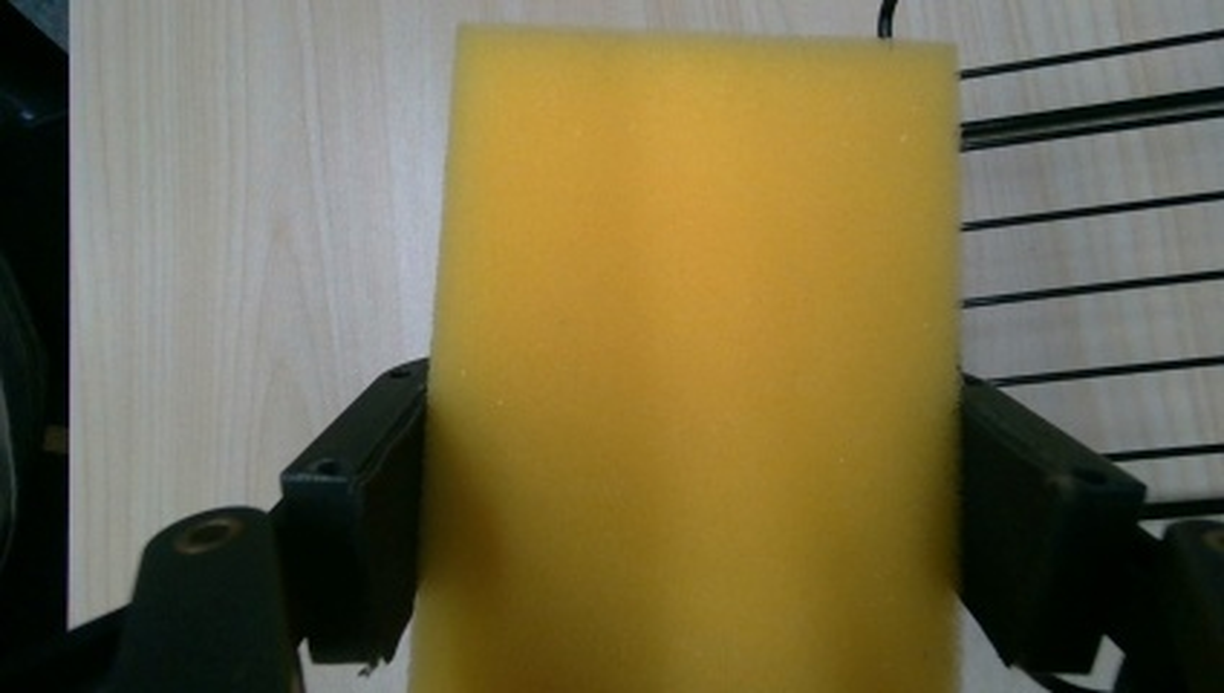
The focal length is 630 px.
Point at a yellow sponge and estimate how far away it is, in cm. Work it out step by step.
Position in the image: (691, 472)
Edges: (434, 360), (954, 365)
Span in the image = sqrt((954 - 434)**2 + (365 - 360)**2) = 520 px
Real span ~ 6.0 cm
Distance = focal length * real span / span in the image = 630 * 6.0 / 520 = 7.3 cm
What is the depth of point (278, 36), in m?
0.199
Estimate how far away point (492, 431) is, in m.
0.070
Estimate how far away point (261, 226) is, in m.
0.191
